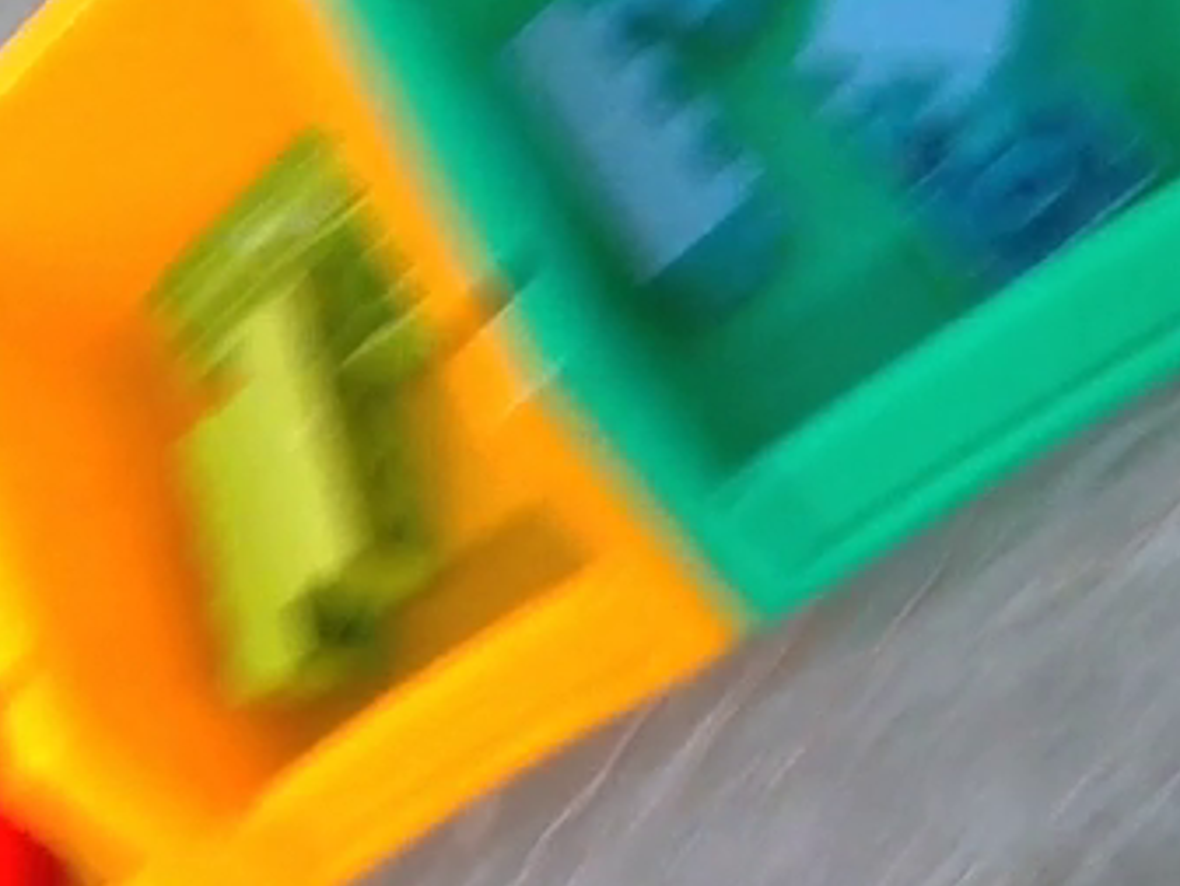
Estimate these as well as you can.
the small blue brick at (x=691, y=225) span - 2.8 inches
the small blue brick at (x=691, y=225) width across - 1.1 inches
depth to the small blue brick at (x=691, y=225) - 10.2 inches
